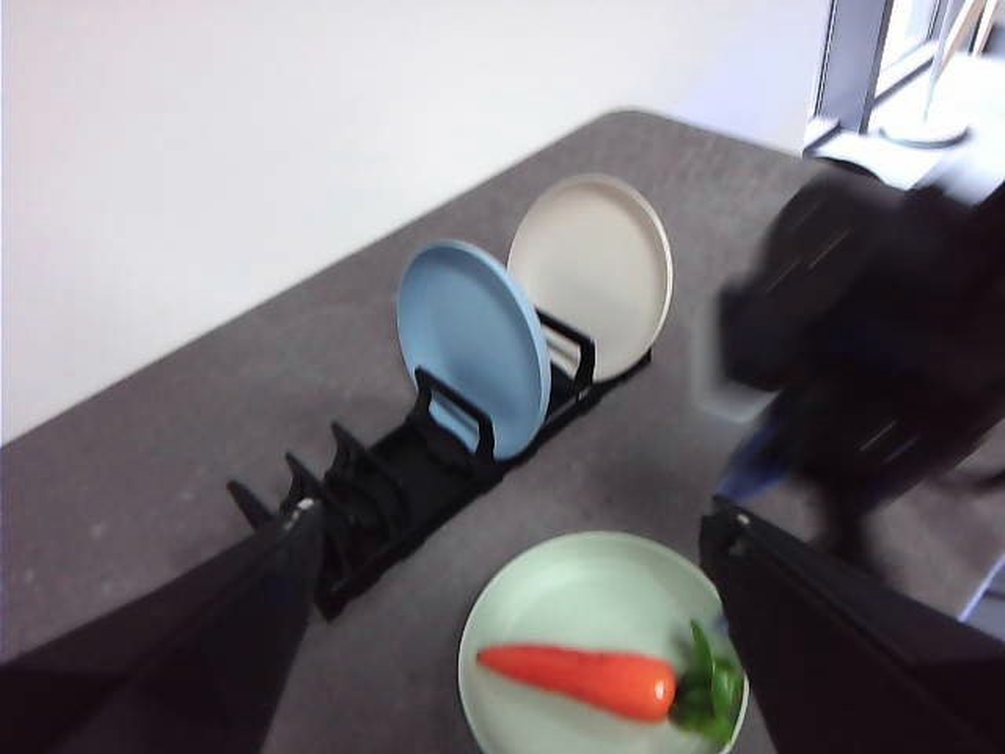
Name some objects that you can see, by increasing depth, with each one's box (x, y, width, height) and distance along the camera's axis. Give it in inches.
1. orange carrot: [477, 644, 200, 79], 18.4 in
2. light green plate: [459, 533, 277, 221], 21.8 in
3. black dish rack: [228, 309, 424, 311], 24.5 in
4. blue plate: [397, 240, 154, 219], 25.7 in
5. beige plate: [507, 174, 165, 206], 28.2 in

